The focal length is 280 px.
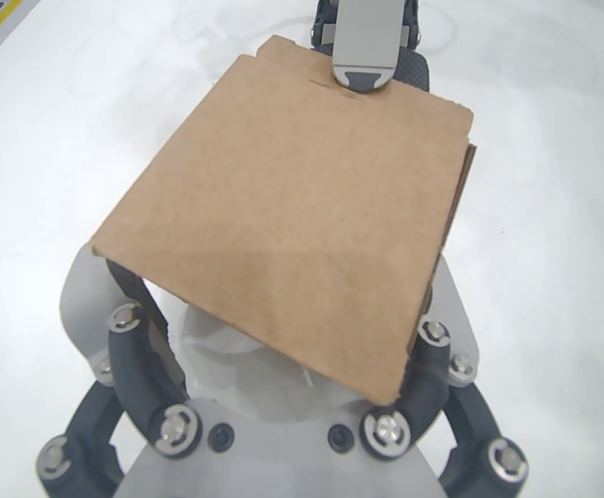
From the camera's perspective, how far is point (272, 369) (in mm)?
134

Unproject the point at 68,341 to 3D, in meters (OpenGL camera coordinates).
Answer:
(-0.118, -0.047, -0.131)

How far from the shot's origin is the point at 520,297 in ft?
0.50

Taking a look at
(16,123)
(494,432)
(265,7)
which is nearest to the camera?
(494,432)

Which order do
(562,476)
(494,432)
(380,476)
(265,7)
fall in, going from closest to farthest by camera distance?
(380,476) < (494,432) < (562,476) < (265,7)

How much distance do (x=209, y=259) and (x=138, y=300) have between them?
30 mm

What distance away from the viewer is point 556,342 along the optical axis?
144 millimetres

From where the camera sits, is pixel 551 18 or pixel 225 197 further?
pixel 551 18

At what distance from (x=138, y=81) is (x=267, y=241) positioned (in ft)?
0.64

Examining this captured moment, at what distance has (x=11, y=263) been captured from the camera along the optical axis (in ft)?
0.47

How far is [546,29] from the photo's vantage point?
230mm

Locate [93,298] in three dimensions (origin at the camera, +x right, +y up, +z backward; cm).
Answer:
(-5.8, -1.4, -7.4)

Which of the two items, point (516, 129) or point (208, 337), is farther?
point (516, 129)

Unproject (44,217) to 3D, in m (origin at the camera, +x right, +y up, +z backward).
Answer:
(-0.154, 0.019, -0.152)

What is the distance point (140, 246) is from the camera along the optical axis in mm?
76

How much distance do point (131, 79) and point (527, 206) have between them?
28.1 cm

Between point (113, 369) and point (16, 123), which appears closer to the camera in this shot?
point (113, 369)

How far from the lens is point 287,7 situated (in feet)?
0.72

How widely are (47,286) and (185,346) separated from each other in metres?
0.09

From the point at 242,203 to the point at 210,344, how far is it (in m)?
0.09

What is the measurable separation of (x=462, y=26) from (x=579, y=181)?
15.6 centimetres

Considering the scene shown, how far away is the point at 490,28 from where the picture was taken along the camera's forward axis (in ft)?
0.74

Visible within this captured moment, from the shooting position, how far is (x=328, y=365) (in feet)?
0.23
